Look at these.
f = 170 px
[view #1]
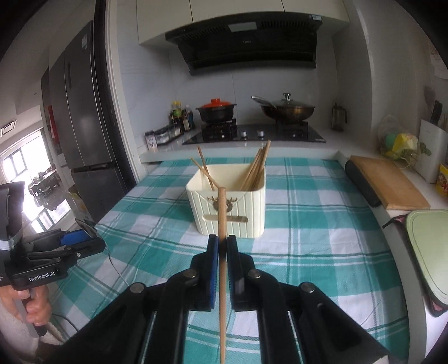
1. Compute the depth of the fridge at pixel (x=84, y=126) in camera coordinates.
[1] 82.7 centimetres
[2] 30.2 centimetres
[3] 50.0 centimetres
1
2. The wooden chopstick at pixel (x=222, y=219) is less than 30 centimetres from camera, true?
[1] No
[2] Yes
2
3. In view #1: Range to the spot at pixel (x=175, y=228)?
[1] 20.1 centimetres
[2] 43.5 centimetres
2
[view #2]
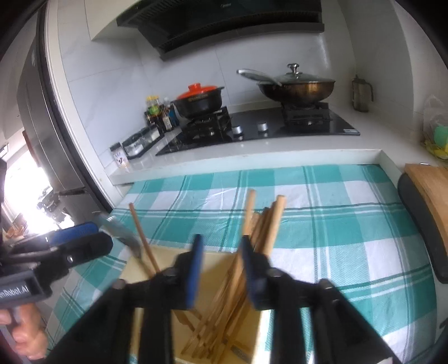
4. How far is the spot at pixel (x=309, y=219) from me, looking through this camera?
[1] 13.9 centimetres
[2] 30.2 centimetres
2
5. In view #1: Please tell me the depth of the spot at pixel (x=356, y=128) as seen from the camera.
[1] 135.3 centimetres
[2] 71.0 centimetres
2
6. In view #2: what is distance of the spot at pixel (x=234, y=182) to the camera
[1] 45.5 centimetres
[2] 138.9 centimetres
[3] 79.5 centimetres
1
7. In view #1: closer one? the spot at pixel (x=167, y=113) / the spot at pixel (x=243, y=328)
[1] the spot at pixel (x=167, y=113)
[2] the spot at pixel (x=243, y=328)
2
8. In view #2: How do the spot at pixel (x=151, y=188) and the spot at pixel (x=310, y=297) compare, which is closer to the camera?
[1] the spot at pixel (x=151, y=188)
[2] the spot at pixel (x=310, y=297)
2
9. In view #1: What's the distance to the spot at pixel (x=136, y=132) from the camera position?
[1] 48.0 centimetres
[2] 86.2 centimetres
2
